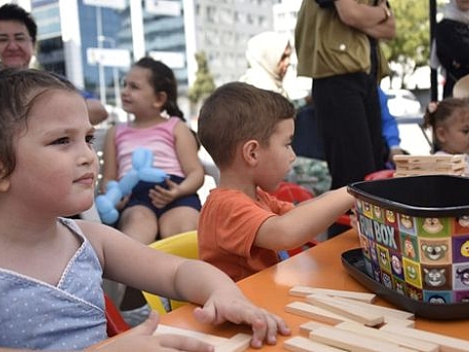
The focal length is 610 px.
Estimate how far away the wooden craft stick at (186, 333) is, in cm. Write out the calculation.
Edge pixels: (156, 328), (225, 341)
True span ≈ 10.0 cm
Span in the image = √((225 − 156)² + (341 − 328)²) = 70 px
Depth = focal length × true span / span in the image = 610 × 10.0 / 70 = 87.1 cm
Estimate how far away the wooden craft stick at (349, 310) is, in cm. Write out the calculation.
Edge pixels: (310, 294), (383, 322)
True span ≈ 11.4 cm
Span in the image = √((383 − 310)² + (322 − 294)²) = 78 px
Depth = focal length × true span / span in the image = 610 × 11.4 / 78 = 89.2 cm
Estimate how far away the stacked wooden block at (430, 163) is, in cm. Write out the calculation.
Edge pixels: (395, 165), (466, 164)
True span ≈ 16.3 cm
Span in the image = √((466 − 395)² + (165 − 164)²) = 71 px
Depth = focal length × true span / span in the image = 610 × 16.3 / 71 = 140.0 cm
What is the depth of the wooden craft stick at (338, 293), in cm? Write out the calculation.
Edge pixels: (289, 290), (375, 297)
True span ≈ 14.1 cm
Span in the image = √((375 − 289)² + (297 − 290)²) = 86 px
Depth = focal length × true span / span in the image = 610 × 14.1 / 86 = 100.0 cm
